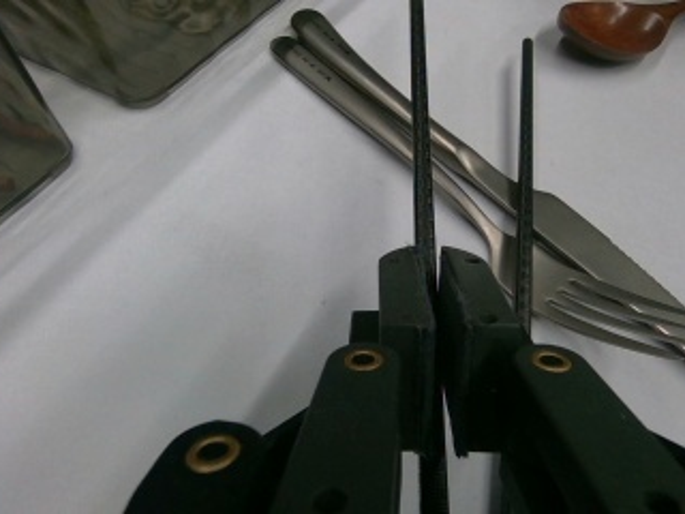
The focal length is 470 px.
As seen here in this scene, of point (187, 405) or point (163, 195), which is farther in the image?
point (163, 195)

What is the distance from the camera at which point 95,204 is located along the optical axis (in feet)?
0.526

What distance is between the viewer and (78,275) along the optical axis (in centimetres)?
14.6

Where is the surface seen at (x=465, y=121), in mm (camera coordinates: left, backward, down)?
(-51, -186, -56)

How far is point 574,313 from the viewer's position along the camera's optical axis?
0.134 m

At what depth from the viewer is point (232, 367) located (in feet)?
0.432

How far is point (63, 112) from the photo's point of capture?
0.182 meters

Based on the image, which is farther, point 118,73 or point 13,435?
point 118,73

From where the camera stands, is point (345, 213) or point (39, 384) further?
point (345, 213)

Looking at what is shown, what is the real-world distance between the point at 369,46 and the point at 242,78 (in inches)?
2.34

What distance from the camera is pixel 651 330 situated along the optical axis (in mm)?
133

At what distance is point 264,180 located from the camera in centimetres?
16.7

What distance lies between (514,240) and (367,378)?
10.4cm

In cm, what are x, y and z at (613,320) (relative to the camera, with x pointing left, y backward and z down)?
(-8.3, -13.5, 1.9)

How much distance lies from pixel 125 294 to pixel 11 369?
3.2cm

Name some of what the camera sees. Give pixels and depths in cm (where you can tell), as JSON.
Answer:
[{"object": "loose chopstick", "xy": [525, 183], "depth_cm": 16.3}, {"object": "held chopstick", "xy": [422, 150]}, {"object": "fork", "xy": [598, 307], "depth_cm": 13.5}]

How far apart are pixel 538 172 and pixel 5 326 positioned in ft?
0.590

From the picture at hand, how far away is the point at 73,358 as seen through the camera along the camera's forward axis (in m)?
0.133
